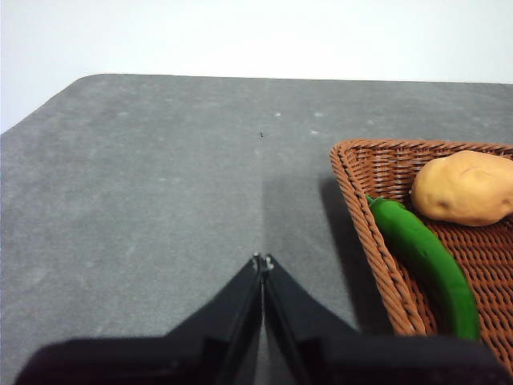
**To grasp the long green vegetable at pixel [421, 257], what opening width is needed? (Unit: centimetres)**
Looks like 3.1 centimeters.

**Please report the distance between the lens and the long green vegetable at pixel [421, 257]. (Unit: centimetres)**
25.9 centimeters or so.

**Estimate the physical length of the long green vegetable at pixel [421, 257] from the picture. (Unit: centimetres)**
My estimate is 12.5 centimeters.

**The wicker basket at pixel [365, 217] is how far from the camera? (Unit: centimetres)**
About 25.5 centimeters from the camera.

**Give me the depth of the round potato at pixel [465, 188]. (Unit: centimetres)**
29.6 centimeters from the camera.

